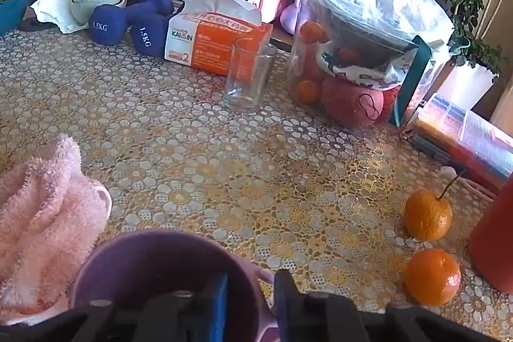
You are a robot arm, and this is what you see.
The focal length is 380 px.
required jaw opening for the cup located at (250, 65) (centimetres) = 4.7
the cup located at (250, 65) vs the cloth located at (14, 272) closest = cloth
